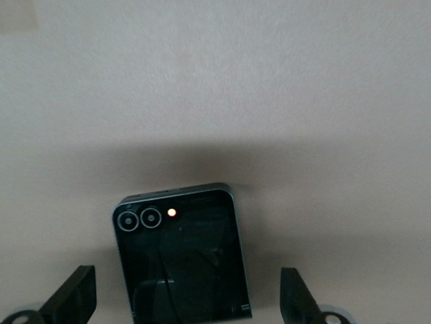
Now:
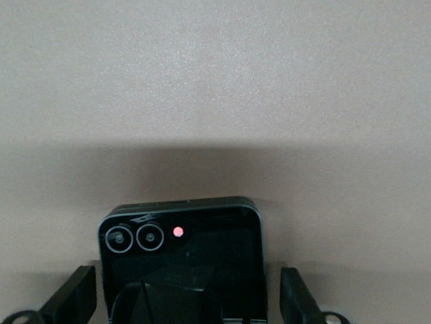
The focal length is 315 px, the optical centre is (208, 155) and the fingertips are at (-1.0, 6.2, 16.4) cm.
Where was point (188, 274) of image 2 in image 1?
[182, 244]
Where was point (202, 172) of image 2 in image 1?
[189, 166]
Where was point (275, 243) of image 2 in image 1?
[249, 217]
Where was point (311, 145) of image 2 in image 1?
[273, 139]
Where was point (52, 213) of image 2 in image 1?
[76, 205]
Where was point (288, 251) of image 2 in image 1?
[260, 223]
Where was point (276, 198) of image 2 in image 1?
[247, 181]
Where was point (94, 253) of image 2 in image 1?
[111, 233]
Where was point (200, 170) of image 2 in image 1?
[186, 164]
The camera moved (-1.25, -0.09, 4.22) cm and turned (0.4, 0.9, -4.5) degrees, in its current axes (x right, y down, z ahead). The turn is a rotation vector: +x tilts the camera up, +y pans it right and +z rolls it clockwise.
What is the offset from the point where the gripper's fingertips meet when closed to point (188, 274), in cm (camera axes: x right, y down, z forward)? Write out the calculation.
Match in image 1: (182, 244)
Lens distortion: small
Corrected for the turn = (182, 244) rotated by (-0.4, -0.9, 4.5) degrees = (170, 244)
Parallax in y = 244 - 274 = -30 px
Pixels from centre = 244 - 155 = 89 px
Depth = (focal length * move down - pixels from centre * move ahead) / parallax = (315 * (-0.09) - 89 * 4.22) / (-30) = (-28.35 - 375.58) / (-30) = -403.93 / (-30) = 13.5 cm
Right of the camera = (x - centre x) * depth / focal length = (188 - 208) * 13.5 / 315 = -0.9 cm
Down from the camera = (y - centre y) * depth / focal length = (274 - 155) * 13.5 / 315 = 5.1 cm
From the fingertips = (right, down, depth) - fingertips = (-0.9, 5.1, 13.5) - (-1.0, 6.2, 16.4) = (0.1, -1.1, -2.9) cm
Between the fingers? maybe
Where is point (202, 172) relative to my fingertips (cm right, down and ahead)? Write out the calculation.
Match in image 1: (189, 166)
Lens distortion: small
Corrected for the turn = (189, 166) rotated by (-0.4, -0.9, 4.5) degrees = (183, 166)
Parallax in x = 183 - 202 = -19 px
Pixels from centre = 183 - 208 = -25 px
Depth = (focal length * move right - pixels from centre * move ahead) / parallax = (315 * (-1.25) - (-25) * 4.22) / (-19) = (-393.75 - (-105.5)) / (-19) = -288.25 / (-19) = 15.2 cm
Right of the camera = (x - centre x) * depth / focal length = (202 - 208) * 15.2 / 315 = -0.3 cm
Down from the camera = (y - centre y) * depth / focal length = (172 - 155) * 15.2 / 315 = 0.8 cm
From the fingertips = (right, down, depth) - fingertips = (-0.3, 0.8, 15.2) - (-1.0, 6.2, 16.4) = (0.7, -5.4, -1.2) cm
Between the fingers? no
